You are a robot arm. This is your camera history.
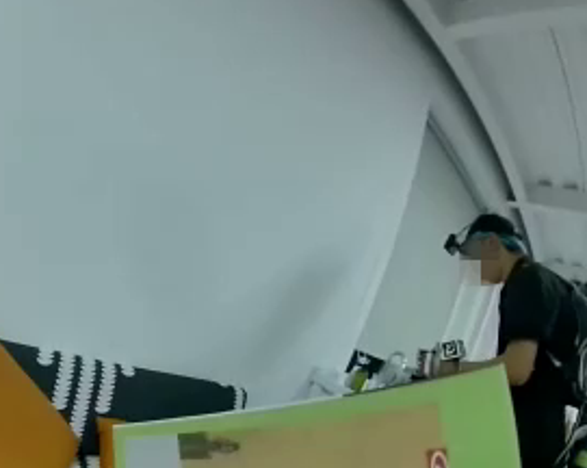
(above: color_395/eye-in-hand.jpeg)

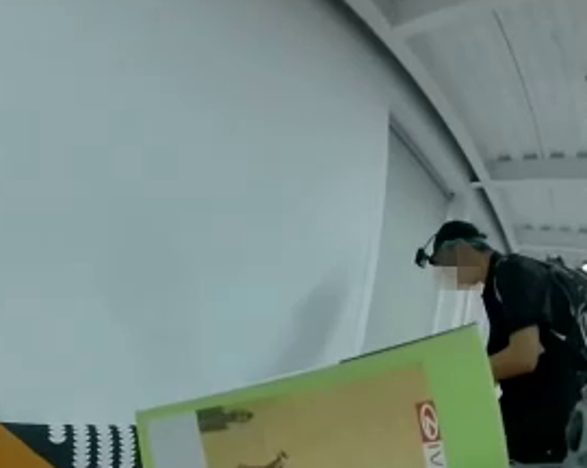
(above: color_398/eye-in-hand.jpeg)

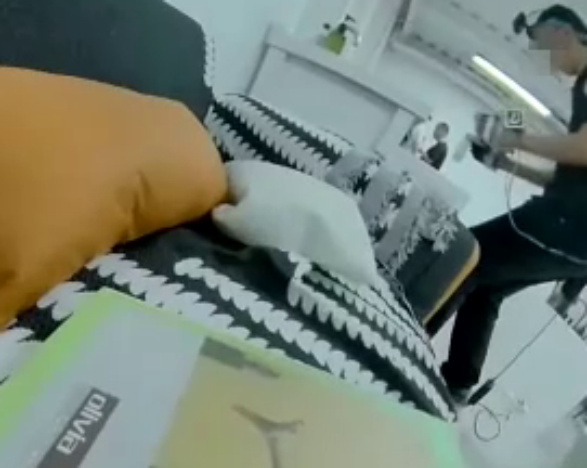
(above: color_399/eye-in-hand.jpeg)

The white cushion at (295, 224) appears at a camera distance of 1.4 ft.
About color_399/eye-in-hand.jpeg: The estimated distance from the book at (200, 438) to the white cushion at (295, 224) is 1.1 ft.
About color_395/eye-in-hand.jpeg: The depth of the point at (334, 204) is 5.0 ft.
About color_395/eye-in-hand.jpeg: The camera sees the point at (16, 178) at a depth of 2.3 ft.
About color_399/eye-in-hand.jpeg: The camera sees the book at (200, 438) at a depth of 0.4 ft.
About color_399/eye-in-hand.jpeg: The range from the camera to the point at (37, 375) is 0.3 ft.
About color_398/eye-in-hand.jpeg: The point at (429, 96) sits 7.6 ft from the camera.
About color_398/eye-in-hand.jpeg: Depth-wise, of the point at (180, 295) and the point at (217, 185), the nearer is the point at (180, 295).
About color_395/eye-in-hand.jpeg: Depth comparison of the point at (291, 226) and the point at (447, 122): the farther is the point at (447, 122).
